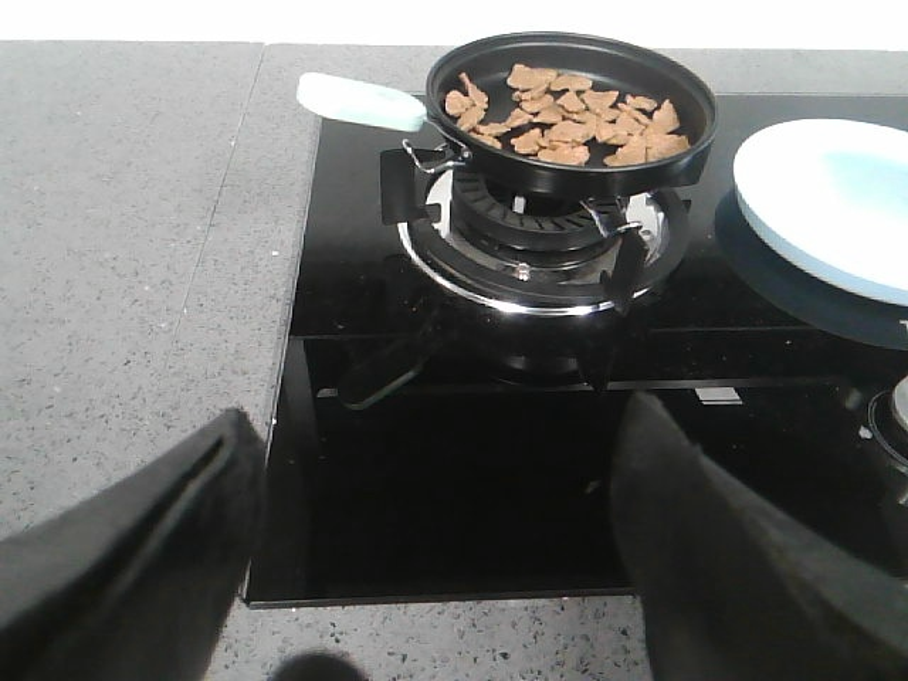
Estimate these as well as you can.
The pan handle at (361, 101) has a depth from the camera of 33 centimeters.
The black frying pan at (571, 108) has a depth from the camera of 41 centimeters.
